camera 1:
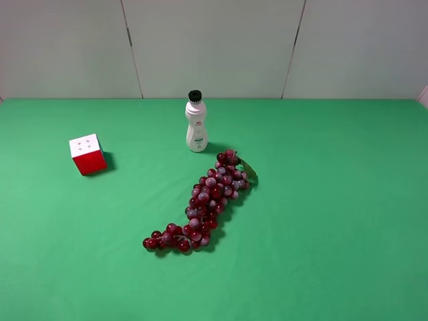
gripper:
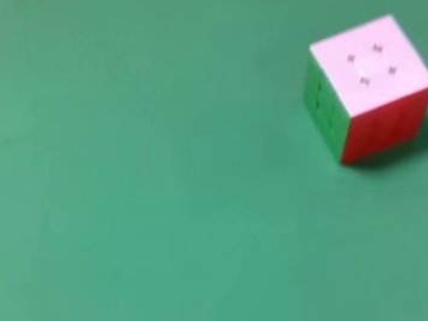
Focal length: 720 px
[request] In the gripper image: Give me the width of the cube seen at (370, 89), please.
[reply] That'd be about 2.9 inches.
